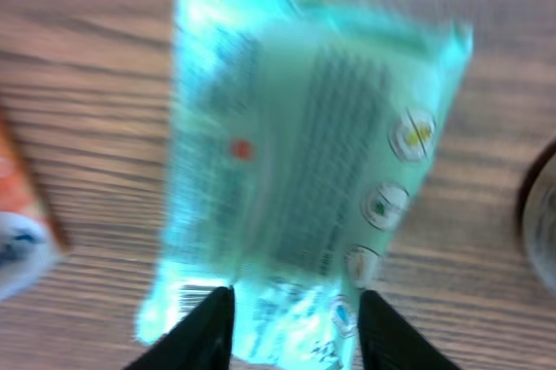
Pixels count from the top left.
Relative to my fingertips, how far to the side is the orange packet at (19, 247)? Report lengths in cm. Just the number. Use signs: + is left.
9.6
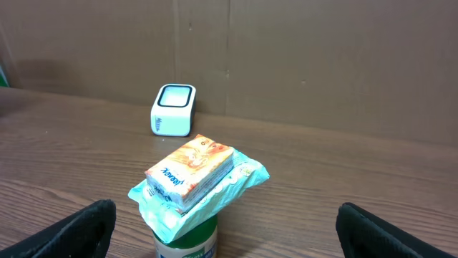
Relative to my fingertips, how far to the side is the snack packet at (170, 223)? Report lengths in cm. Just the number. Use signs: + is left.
4.7
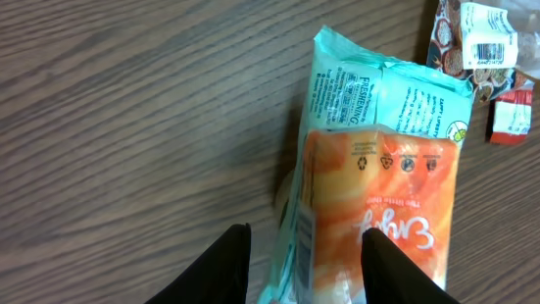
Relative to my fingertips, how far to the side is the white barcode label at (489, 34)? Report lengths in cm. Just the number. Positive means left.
-12.8
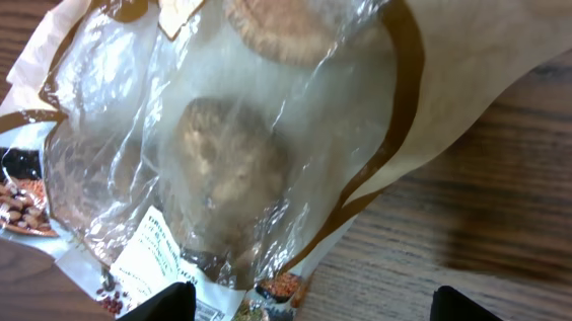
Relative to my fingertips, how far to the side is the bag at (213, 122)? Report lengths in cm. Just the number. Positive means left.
3.0
